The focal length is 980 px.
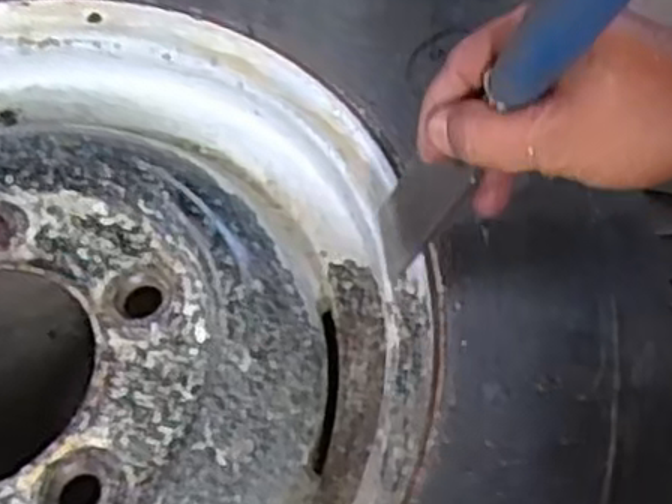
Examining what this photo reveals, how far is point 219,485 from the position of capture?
0.47m

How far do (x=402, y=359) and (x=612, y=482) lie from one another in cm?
12.2

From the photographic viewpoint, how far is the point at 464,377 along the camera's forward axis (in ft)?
1.46

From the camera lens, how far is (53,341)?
2.313 ft

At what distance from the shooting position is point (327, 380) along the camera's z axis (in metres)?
0.52

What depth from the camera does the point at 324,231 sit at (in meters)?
0.56

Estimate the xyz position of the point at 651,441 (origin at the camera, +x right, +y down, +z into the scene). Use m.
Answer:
(0.133, 0.080, 0.399)

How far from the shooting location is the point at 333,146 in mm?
539

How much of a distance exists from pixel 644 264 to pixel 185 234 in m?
0.24

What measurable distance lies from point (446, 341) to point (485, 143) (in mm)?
137

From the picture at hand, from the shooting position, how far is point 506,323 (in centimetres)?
44.7

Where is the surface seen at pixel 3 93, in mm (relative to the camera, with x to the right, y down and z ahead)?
(-190, -96, 628)

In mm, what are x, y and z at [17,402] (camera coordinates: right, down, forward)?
(-195, 94, 693)

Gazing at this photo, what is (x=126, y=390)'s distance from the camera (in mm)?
508

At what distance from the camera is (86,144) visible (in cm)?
56.2

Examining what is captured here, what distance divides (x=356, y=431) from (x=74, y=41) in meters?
0.28

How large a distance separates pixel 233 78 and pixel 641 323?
0.28m
